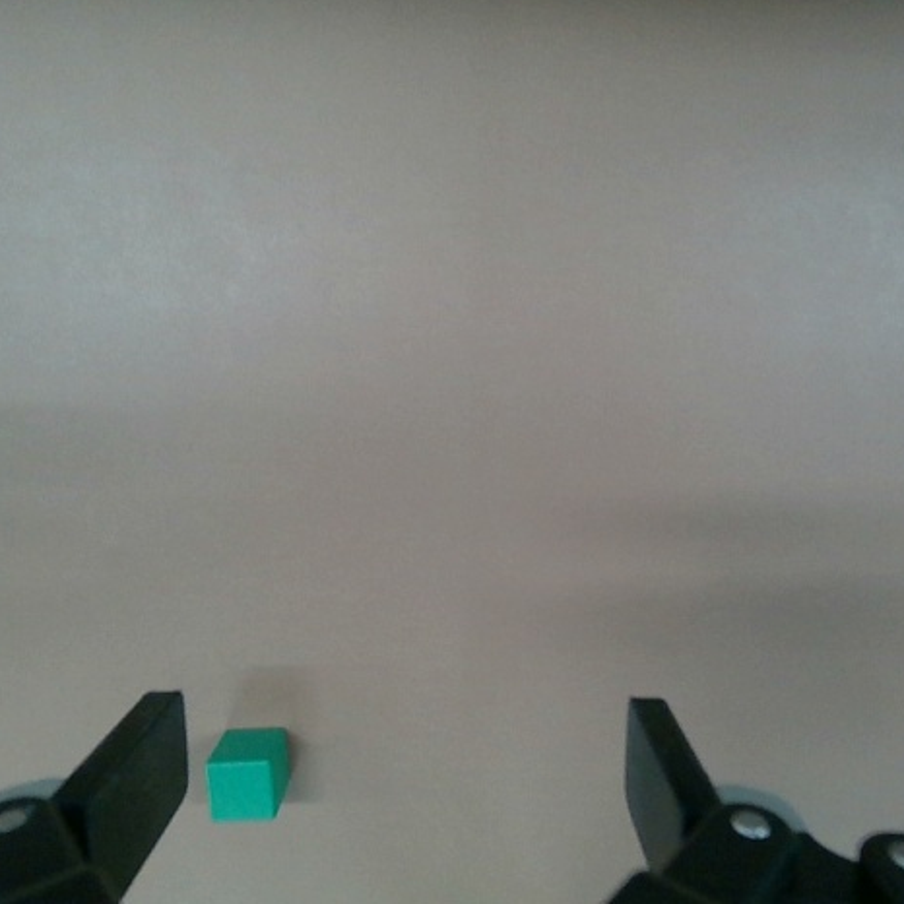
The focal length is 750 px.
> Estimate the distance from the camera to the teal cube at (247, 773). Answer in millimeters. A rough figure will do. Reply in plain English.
558 millimetres.
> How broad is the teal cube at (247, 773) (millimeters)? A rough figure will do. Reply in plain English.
Something like 62 millimetres.
